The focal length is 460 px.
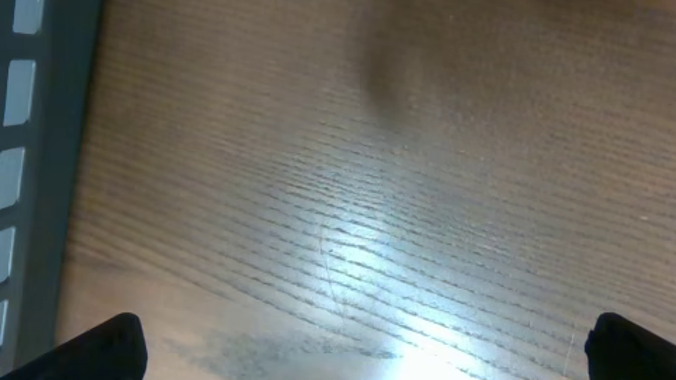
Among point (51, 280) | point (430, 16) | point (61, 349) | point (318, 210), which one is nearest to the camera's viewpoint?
point (61, 349)

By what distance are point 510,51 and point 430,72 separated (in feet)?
0.115

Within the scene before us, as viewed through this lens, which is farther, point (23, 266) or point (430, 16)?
point (23, 266)

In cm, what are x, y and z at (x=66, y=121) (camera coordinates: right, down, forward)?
(-13.2, -3.4, 22.9)

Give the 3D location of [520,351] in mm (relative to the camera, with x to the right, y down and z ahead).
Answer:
(88, 77, 216)

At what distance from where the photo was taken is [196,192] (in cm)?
23.6

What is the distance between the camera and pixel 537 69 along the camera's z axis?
18.9 centimetres

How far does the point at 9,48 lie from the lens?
0.185 meters

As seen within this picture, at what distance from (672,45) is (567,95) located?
0.044 m

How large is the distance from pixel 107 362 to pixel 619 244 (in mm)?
200

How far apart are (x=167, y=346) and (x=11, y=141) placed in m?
0.131

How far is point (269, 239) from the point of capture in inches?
9.16

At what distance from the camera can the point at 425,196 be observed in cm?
21.1

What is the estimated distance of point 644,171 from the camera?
187 millimetres

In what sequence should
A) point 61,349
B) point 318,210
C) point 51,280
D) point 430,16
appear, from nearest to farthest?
point 61,349
point 430,16
point 318,210
point 51,280

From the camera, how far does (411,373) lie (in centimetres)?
23.1

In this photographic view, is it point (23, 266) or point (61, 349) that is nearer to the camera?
point (61, 349)

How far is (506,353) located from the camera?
21.7 centimetres

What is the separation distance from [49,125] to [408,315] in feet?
0.631

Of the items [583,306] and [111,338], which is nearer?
[111,338]

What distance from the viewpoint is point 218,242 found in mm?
239

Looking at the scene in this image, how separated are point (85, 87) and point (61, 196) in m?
0.057

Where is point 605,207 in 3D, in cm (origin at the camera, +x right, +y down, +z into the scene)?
(11.8, 0.8, 19.4)
